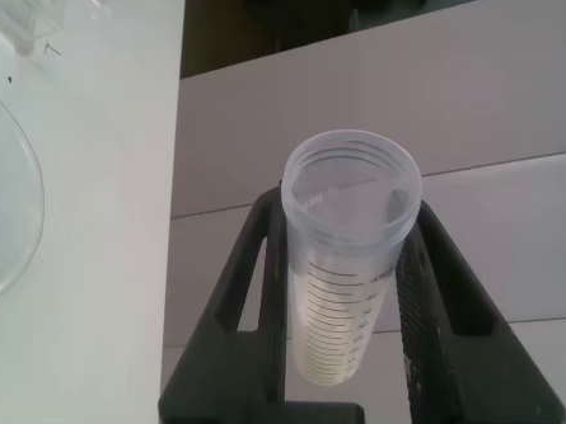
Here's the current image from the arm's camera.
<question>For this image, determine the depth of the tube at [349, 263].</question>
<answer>That's 10.5cm.</answer>
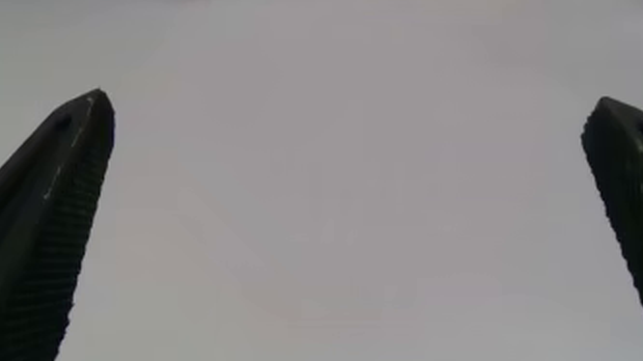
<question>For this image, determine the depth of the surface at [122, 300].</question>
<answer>That's 26.9cm.</answer>
